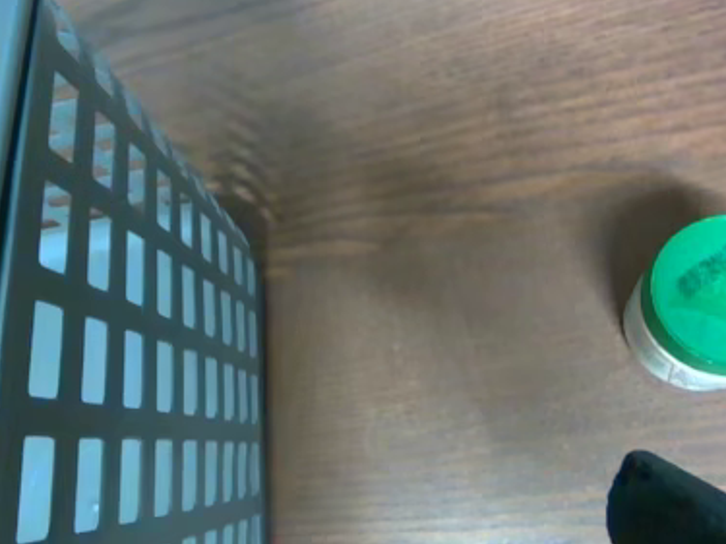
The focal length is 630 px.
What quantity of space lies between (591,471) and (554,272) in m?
0.109

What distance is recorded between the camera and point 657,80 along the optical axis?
0.387m

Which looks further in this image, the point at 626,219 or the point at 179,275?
the point at 626,219

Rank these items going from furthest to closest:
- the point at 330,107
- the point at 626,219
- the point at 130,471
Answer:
the point at 330,107 > the point at 626,219 > the point at 130,471

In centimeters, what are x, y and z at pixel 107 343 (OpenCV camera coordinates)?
(-8.0, 2.2, 19.0)

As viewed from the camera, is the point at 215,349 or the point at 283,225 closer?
the point at 215,349

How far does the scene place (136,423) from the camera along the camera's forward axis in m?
0.205

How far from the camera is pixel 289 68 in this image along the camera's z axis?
451mm

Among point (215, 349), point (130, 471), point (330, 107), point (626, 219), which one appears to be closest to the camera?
point (130, 471)

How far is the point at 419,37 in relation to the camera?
43.3cm

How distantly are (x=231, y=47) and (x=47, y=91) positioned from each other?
0.326 meters

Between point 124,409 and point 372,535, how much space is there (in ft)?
0.675

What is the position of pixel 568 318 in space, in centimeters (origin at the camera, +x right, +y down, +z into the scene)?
(11.3, 2.6, 36.3)

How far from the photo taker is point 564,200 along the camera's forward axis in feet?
1.249

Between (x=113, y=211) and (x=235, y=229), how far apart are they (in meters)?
0.141

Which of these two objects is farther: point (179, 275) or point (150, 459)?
point (179, 275)

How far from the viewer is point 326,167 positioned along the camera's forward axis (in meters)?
0.422

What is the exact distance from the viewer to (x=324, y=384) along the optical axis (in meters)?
0.384

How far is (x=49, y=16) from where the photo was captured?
0.570 ft

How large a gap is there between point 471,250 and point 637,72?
0.146 metres

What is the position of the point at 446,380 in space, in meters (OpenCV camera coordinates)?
(0.047, 0.062, 0.369)

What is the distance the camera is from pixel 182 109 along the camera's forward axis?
464 mm

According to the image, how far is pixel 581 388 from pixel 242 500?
0.189 meters
